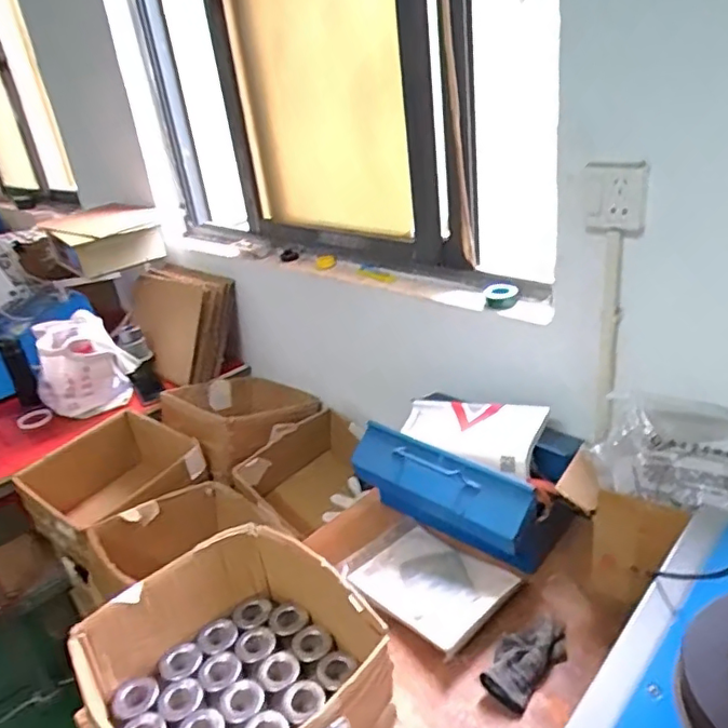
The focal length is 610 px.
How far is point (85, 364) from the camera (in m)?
1.593
